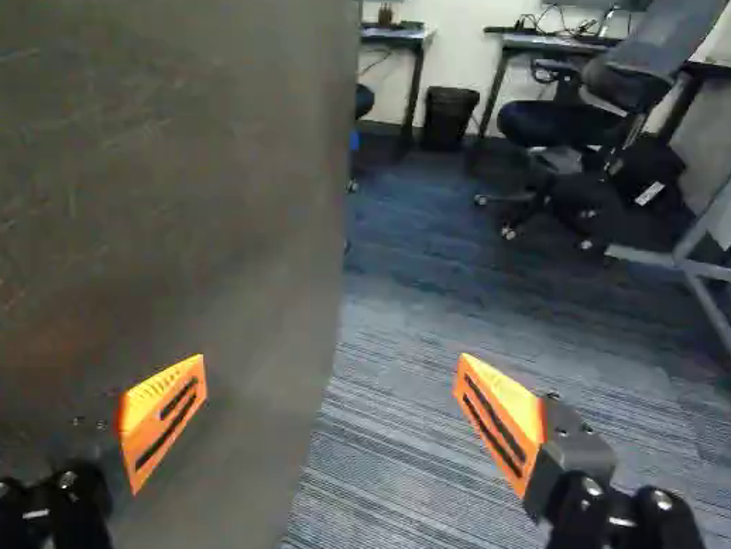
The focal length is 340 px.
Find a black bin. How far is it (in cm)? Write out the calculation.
Position in the image: (450, 119)
Endpoints: (423, 117), (468, 122)
Size in the image = √((468 − 423)² + (122 − 117)²) = 45 px
True size ≈ 32.6 cm
Depth = focal length × true size ÷ size in the image = 340 × 32.6 ÷ 45 = 246.3 cm
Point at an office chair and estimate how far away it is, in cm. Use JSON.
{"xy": [620, 76], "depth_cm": 129.7}
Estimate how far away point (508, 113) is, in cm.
160.0
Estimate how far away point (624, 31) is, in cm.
194.3
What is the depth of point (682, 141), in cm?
201.4
